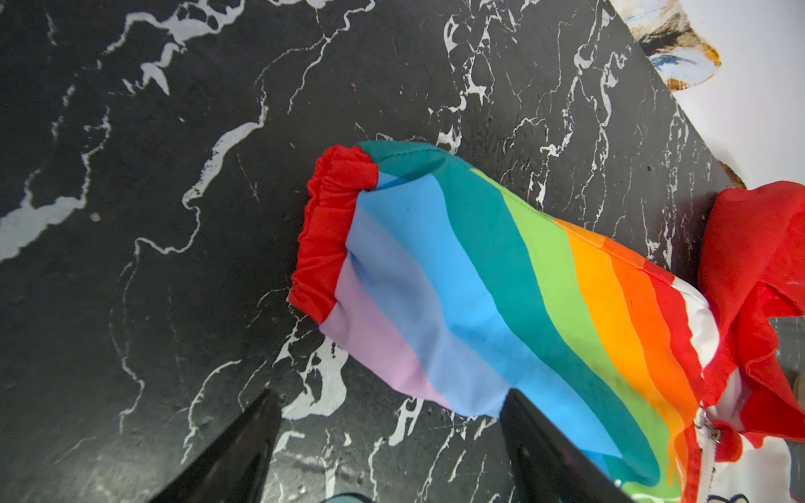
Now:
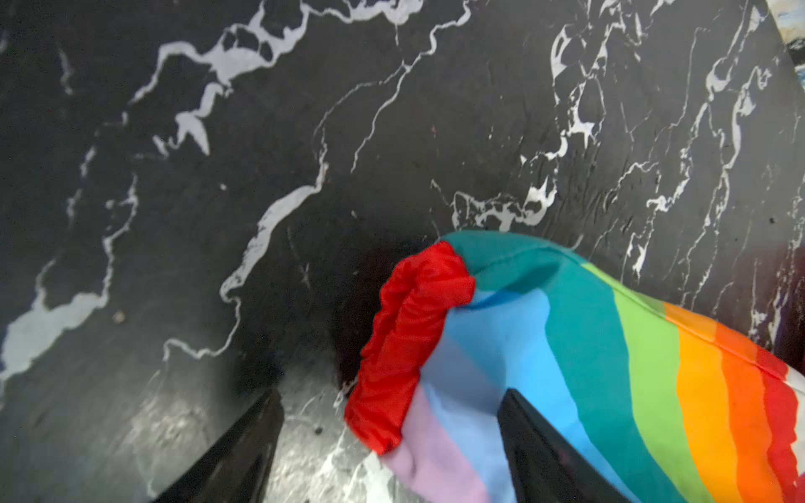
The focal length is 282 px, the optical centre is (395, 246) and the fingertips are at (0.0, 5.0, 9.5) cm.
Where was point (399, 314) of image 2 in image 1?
[321, 191]
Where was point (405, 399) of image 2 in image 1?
[335, 267]
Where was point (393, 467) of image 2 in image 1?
[332, 331]
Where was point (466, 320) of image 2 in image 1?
[375, 196]
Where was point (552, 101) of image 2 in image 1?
[449, 69]
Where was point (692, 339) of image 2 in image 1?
[581, 242]
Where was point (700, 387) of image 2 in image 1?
[598, 287]
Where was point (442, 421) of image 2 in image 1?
[370, 292]
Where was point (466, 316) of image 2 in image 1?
[374, 193]
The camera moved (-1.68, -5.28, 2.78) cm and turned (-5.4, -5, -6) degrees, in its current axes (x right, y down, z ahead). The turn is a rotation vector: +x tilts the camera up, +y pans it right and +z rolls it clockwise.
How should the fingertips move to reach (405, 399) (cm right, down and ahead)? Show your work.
Match in image 1: (335, 267)
Lens distortion: small
Corrected for the turn = (335, 267) rotated by (5.4, 5, 6) degrees = (360, 235)
Parallax in y = 235 - 399 = -164 px
Pixels from centre = 235 - 246 = -11 px
Depth = (focal length * move down - pixels from centre * move ahead) / parallax = (282 * (-5.28) - (-11) * 2.78) / (-164) = (-1488.96 - (-30.58)) / (-164) = -1458.38 / (-164) = 8.9 cm
Right of the camera: about 0.3 cm
Down from the camera: about 4.6 cm
Offset = (right, down, depth) - fingertips = (0.3, 4.6, 8.9) - (0.0, 5.0, 9.5) = (0.3, -0.4, -0.6) cm
Between the fingers? yes
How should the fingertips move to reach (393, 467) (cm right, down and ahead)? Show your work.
Match in image 1: (332, 331)
Lens distortion: small
Corrected for the turn = (332, 331) rotated by (5.4, 5, 6) degrees = (352, 296)
Parallax in y = 296 - 467 = -171 px
Pixels from centre = 296 - 246 = 50 px
Depth = (focal length * move down - pixels from centre * move ahead) / parallax = (282 * (-5.28) - 50 * 2.78) / (-171) = (-1488.96 - 139) / (-171) = -1627.96 / (-171) = 9.5 cm
Right of the camera: about -0.1 cm
Down from the camera: about 7.0 cm
Offset = (right, down, depth) - fingertips = (-0.1, 7.0, 9.5) - (0.0, 5.0, 9.5) = (-0.1, 2.0, 0.0) cm
Between the fingers? maybe
